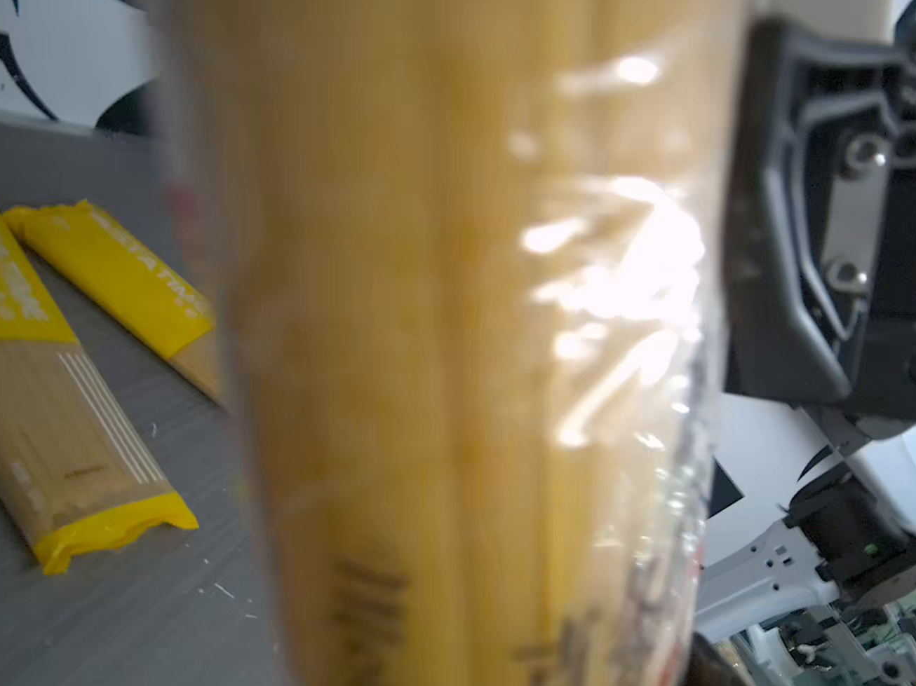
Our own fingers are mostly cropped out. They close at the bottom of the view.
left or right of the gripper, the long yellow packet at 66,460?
Left.
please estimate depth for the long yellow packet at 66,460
30.2 centimeters.
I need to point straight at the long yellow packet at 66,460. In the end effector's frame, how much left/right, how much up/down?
Left by 29.2 centimeters and down by 8.3 centimeters.
